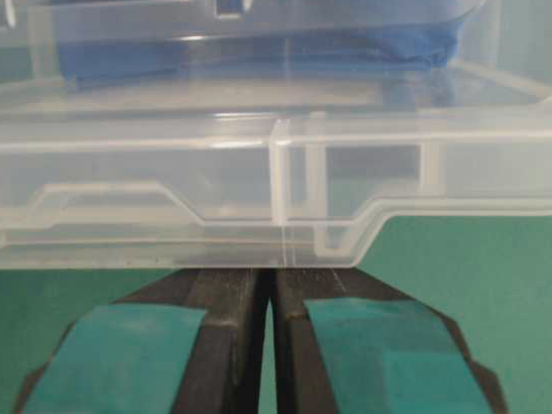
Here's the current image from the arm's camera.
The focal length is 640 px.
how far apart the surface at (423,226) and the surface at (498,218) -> 31 mm.
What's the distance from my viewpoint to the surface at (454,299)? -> 283 mm.
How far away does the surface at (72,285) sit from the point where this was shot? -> 302 mm.
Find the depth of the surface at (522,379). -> 287 mm.
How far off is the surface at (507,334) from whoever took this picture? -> 283 mm.
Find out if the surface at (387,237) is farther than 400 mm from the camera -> Nope.
